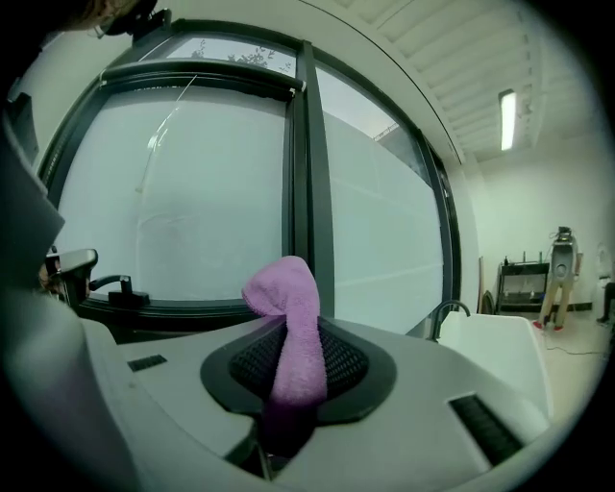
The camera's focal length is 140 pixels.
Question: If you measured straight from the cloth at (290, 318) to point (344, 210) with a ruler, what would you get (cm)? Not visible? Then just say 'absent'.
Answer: ~43.1 cm

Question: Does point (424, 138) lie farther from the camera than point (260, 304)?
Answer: Yep

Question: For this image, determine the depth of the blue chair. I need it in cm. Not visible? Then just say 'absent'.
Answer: absent

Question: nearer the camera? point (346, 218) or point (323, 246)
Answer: Point (323, 246)

